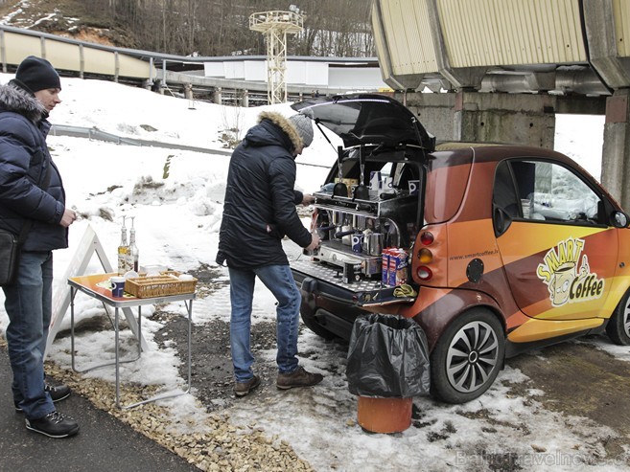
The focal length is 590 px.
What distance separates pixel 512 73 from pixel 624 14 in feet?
14.9

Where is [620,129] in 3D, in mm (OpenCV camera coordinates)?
(4333, -1508, 8310)

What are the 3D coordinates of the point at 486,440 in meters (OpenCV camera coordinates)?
(1.10, 1.32, 3.78)

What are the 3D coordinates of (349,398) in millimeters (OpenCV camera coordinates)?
(258, 1217, 4386)

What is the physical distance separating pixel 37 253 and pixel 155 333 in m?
2.18

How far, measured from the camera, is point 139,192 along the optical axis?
12353mm

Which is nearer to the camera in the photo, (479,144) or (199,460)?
(199,460)

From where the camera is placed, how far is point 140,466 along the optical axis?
11.3 feet

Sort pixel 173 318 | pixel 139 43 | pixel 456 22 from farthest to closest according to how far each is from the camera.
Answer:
pixel 139 43 > pixel 456 22 > pixel 173 318

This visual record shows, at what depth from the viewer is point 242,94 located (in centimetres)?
4608

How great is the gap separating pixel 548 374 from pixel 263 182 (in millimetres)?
2835

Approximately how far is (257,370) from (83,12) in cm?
6261

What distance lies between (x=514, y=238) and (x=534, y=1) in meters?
6.03

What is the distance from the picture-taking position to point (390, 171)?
16.8 feet

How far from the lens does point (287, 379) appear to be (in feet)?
14.7

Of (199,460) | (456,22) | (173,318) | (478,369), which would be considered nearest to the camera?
(199,460)

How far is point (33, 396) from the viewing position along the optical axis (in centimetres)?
371

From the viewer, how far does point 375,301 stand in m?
4.15

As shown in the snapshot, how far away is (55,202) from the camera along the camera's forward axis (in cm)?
365

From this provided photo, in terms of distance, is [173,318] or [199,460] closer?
[199,460]

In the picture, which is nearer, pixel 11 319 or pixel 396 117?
pixel 11 319

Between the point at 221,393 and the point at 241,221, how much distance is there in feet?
4.34

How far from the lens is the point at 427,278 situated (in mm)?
4209
